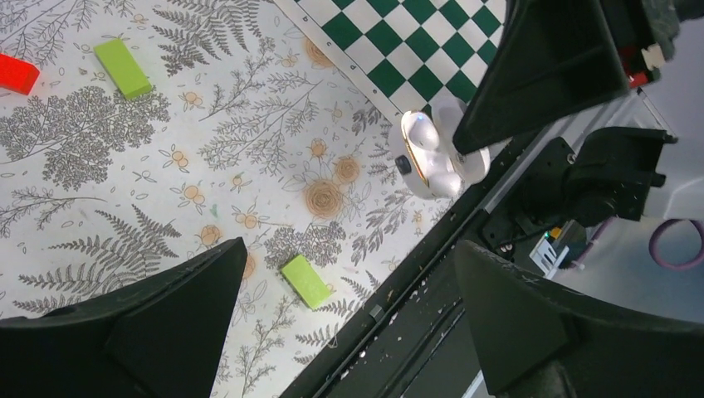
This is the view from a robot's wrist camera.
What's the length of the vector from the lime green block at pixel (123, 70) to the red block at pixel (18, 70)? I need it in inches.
~3.0 in
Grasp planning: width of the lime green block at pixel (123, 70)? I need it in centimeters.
~2.5 cm
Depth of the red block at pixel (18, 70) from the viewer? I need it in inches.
~11.6 in
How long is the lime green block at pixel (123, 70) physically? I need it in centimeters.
~5.4 cm
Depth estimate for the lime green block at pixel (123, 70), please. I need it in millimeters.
~320 mm
